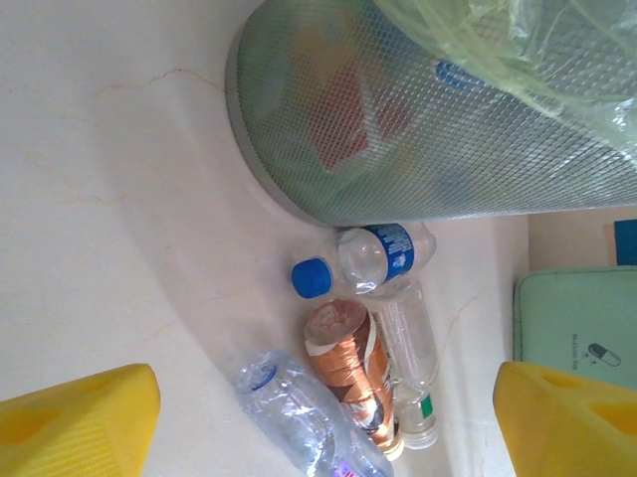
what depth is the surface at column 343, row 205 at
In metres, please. 0.297 m
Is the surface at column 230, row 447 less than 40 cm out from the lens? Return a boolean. true
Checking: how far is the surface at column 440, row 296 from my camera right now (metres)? 0.498 m
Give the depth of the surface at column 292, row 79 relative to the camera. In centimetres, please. 24.9 cm
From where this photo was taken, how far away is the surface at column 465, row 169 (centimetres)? 20.9 cm
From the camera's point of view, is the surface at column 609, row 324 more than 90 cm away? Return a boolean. false
